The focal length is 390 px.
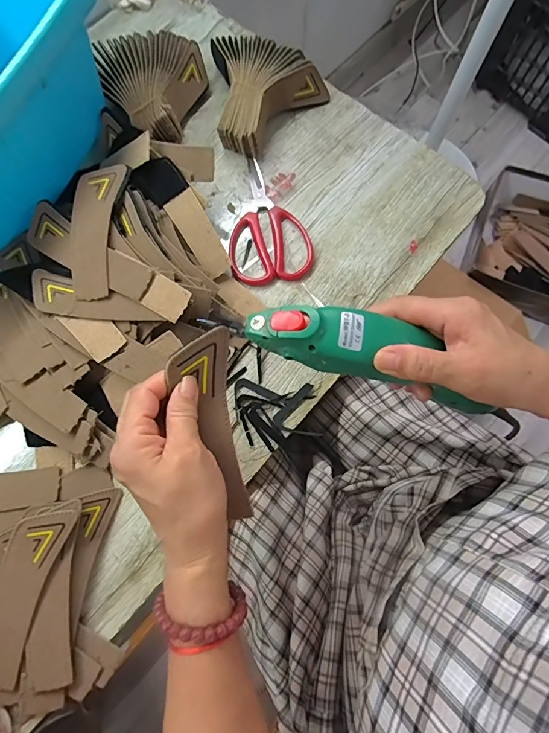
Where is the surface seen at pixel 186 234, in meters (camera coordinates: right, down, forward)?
(-0.102, -0.153, 0.456)

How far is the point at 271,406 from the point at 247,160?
329 millimetres

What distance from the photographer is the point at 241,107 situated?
0.490 meters

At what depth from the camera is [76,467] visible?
16.07 inches

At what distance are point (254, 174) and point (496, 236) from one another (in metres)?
0.880

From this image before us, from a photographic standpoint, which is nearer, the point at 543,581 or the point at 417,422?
the point at 543,581

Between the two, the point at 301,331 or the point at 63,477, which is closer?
the point at 301,331

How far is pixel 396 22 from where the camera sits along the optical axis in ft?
4.274

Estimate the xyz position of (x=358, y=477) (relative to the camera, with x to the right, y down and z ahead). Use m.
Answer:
(0.099, 0.131, 0.465)

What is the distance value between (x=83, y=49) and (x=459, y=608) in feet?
1.972

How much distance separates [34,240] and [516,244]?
44.14 inches

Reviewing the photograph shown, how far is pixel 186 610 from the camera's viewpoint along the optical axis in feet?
0.763

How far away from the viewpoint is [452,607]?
0.211m

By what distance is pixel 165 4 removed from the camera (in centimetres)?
60.1

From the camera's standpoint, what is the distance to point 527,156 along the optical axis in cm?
124.9

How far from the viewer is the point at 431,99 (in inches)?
49.55

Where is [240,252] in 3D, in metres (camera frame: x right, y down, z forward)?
(-0.042, -0.139, 0.480)

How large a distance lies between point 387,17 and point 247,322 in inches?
61.99

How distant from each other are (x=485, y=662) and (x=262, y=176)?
516 mm

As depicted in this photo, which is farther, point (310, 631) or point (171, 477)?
point (310, 631)

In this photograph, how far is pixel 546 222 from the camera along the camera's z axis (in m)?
1.059

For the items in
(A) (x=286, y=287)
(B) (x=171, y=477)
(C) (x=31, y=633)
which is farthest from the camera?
(A) (x=286, y=287)

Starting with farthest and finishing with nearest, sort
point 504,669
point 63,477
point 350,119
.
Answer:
point 350,119 → point 63,477 → point 504,669
